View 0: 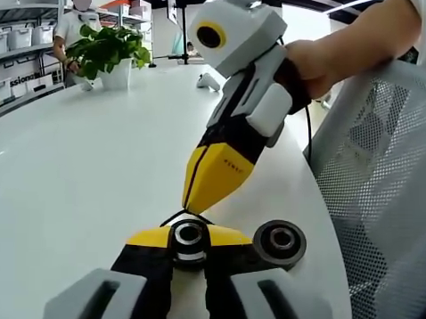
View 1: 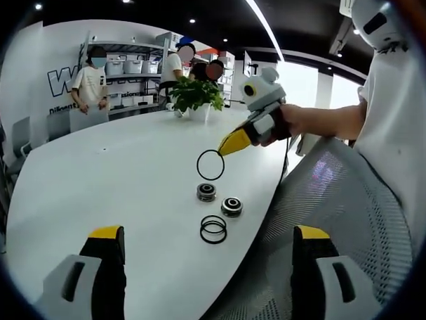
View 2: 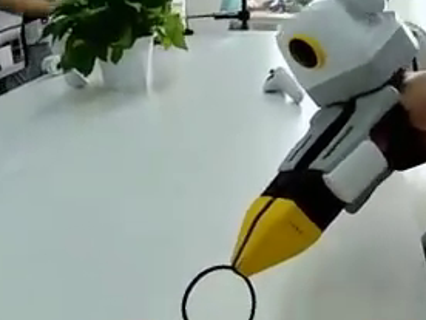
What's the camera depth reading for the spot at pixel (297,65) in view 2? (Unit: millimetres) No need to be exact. 208mm
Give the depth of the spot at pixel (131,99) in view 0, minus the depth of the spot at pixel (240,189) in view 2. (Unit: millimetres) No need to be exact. 143mm
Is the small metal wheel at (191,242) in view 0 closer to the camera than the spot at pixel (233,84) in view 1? yep
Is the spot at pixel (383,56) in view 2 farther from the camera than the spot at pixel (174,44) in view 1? nope
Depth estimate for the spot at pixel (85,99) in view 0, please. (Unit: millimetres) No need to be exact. 555mm
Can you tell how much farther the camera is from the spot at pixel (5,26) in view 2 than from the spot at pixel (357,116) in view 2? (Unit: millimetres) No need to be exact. 2073mm
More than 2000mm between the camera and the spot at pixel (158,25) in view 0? yep
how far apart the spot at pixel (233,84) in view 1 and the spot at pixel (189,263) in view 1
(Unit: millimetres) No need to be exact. 6197mm
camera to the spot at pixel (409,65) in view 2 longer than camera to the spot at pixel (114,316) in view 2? nope
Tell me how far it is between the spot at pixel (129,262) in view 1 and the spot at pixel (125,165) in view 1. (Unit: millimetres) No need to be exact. 305mm
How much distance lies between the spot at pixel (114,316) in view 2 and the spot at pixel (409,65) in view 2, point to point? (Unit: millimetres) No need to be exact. 281mm
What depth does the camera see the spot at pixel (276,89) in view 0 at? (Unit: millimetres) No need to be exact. 107mm
